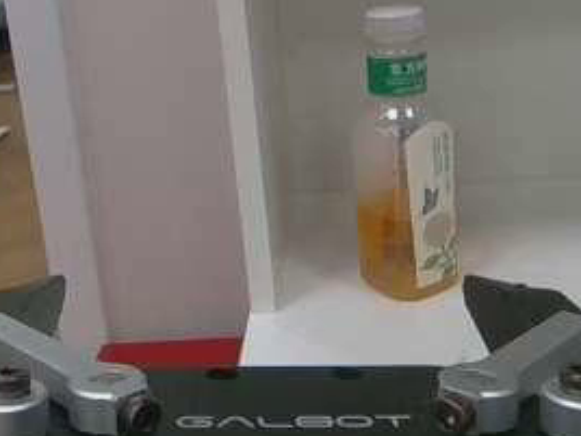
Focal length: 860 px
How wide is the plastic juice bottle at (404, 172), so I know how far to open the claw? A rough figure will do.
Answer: 66 millimetres.
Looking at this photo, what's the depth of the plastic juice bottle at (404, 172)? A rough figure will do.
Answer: 576 millimetres.
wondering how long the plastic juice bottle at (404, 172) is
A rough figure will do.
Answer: 205 millimetres.
